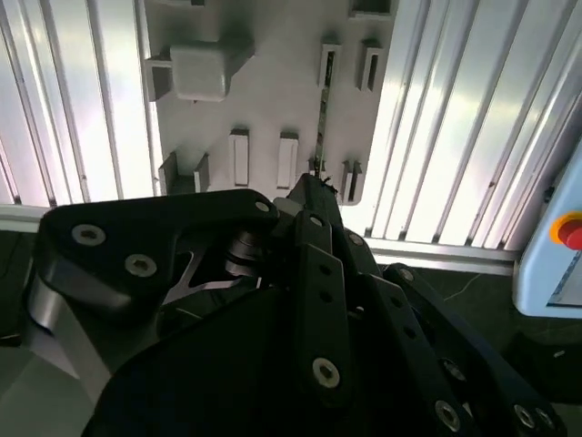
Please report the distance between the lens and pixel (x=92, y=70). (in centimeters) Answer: 32.7 centimeters
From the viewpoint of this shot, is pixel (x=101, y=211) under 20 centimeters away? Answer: yes
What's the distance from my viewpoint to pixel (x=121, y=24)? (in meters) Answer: 0.307 meters
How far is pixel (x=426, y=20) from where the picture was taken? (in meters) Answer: 0.304 meters
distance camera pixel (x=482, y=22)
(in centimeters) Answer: 30.4 centimeters
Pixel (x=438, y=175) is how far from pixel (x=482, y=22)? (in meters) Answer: 0.143 meters
